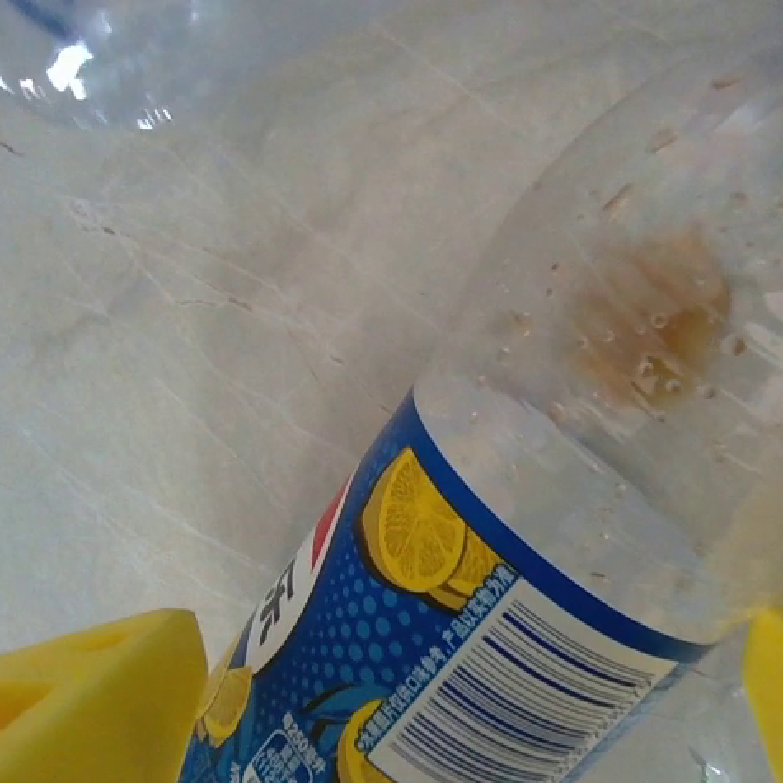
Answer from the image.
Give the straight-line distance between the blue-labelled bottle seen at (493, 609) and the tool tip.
approx 19 mm

